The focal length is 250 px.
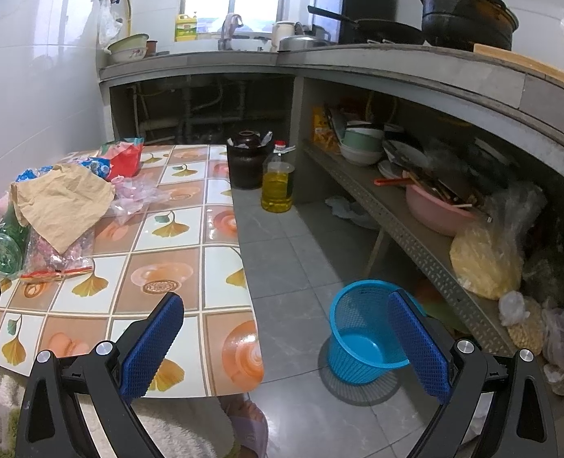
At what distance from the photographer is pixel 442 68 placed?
0.279 metres

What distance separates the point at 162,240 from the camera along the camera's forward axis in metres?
0.292

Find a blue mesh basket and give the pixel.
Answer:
(366,333)

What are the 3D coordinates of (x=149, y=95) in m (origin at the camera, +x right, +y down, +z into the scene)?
(-0.869, -0.867, 1.307)

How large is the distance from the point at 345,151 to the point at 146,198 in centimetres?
70.0

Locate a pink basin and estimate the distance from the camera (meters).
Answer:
[435,209], 0.498 meters

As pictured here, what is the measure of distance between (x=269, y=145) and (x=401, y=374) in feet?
4.072

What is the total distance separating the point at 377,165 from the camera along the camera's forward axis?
853mm

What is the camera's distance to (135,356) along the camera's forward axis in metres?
0.063

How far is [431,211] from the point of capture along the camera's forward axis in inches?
20.17

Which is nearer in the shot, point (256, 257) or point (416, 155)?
point (416, 155)

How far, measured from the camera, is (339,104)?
3.333 ft

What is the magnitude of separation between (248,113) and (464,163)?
48.26 inches

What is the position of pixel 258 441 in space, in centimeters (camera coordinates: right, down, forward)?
(-5.5, 47.4, 40.8)

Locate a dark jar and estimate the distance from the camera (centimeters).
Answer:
(245, 162), 127.9 centimeters

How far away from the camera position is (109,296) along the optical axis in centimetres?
21.0

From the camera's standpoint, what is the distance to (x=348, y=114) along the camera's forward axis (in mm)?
1008

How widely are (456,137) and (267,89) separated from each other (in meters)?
1.098

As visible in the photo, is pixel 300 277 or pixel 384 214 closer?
pixel 384 214

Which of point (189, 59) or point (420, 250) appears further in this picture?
point (189, 59)
